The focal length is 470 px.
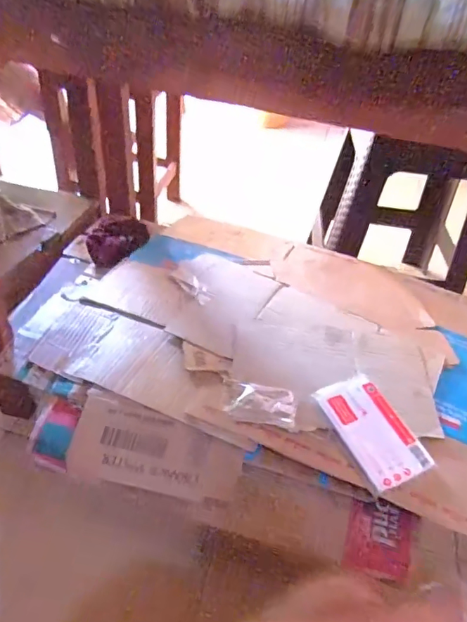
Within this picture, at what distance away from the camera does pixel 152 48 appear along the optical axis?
425 millimetres

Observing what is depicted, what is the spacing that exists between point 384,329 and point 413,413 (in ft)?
0.550

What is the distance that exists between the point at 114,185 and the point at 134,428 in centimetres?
65.0

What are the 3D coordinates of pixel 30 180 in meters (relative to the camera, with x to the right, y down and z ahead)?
(-0.697, -0.444, 1.625)

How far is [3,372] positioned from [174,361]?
27.3 centimetres

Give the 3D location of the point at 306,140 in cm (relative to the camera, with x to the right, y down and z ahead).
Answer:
(33.0, -76.9, 216.1)

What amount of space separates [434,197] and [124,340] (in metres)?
0.939

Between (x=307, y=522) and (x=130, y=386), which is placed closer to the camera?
(x=307, y=522)

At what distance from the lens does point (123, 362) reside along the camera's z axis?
2.342 ft

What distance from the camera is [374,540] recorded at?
0.594 m

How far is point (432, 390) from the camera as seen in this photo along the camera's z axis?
2.345ft

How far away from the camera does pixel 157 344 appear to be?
0.739 metres

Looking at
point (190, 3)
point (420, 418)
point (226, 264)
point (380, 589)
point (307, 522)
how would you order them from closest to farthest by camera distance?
1. point (190, 3)
2. point (380, 589)
3. point (307, 522)
4. point (420, 418)
5. point (226, 264)

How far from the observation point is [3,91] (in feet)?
3.799

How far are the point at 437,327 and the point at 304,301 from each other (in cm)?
24.7

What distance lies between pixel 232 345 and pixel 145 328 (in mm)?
150

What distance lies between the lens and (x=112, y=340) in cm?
74.9

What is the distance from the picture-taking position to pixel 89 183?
109.2 centimetres

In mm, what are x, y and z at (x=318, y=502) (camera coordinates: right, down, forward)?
(112, 253, 603)

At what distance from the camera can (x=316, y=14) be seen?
1.126ft

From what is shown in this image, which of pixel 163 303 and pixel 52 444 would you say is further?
pixel 163 303

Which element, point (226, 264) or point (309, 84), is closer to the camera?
point (309, 84)

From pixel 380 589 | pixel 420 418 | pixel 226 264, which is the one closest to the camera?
pixel 380 589
